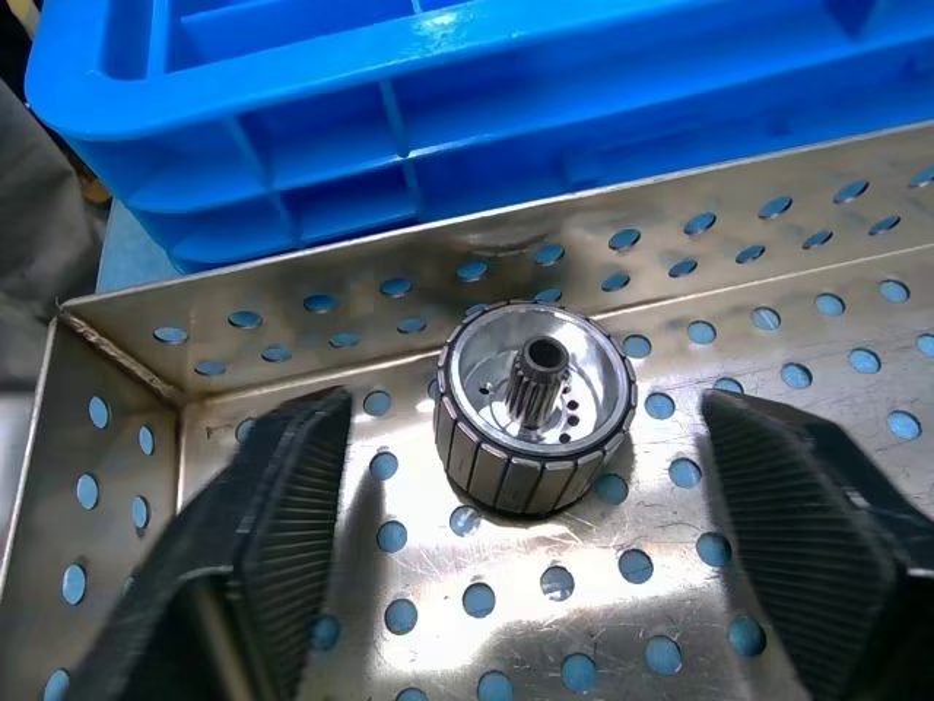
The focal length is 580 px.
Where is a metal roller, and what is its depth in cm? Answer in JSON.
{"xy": [536, 386], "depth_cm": 9.2}
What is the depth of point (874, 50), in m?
0.108
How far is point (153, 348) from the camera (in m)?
0.115
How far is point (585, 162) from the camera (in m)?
0.122
